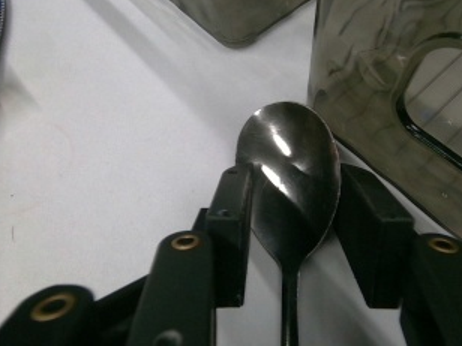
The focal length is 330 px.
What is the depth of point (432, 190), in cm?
9.9
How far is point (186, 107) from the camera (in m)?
0.132
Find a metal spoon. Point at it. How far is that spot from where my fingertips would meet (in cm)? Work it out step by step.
Where the fingertips would meet: pixel (288, 185), depth: about 11.2 cm
Metal spoon: pixel (285, 140), depth: about 9.0 cm
Ahead = object depth - fingertip depth = 9.0 - 11.2 = -2.2 cm
Right of the fingertips: about -0.2 cm
Down from the fingertips: about -1.4 cm
Total distance = sqrt(ahead^2 + right^2 + down^2) = sqrt((-2.2)^2 + (-0.2)^2 + (-1.4)^2) = 2.6 cm
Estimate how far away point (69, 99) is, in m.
0.137
